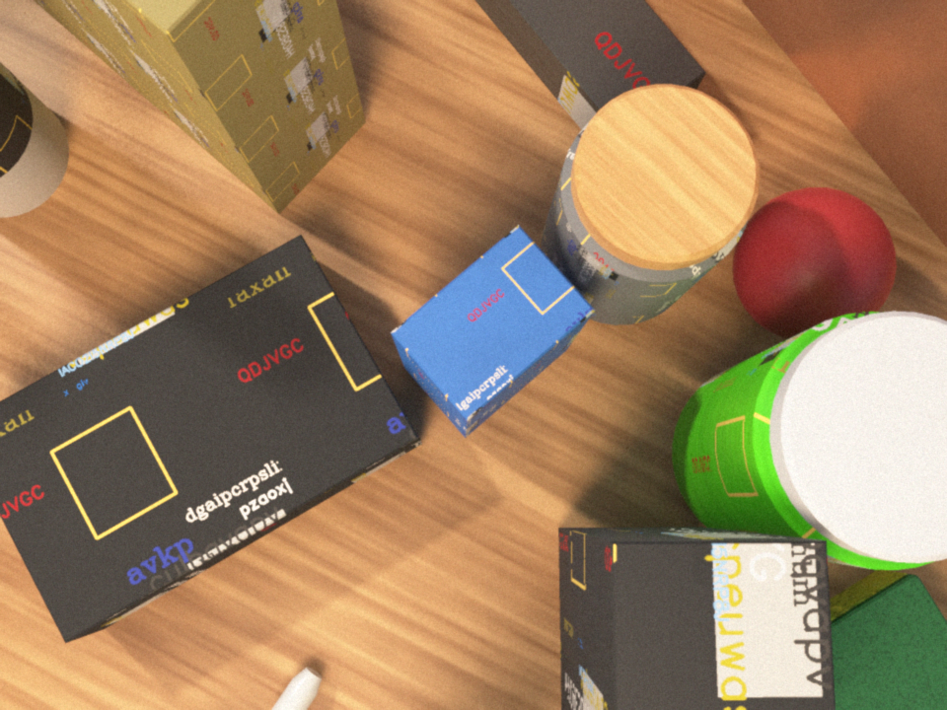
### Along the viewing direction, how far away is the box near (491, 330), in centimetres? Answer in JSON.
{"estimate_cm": 35.4}

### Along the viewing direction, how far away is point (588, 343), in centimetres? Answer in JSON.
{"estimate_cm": 45.4}

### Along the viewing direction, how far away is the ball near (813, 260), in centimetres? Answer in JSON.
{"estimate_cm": 39.5}

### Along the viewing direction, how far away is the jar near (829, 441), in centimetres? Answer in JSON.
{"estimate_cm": 30.0}

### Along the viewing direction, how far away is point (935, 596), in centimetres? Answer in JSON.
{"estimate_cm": 44.0}

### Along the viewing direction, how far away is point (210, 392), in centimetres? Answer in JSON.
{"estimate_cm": 40.3}

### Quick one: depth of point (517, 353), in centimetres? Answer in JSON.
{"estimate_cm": 35.3}

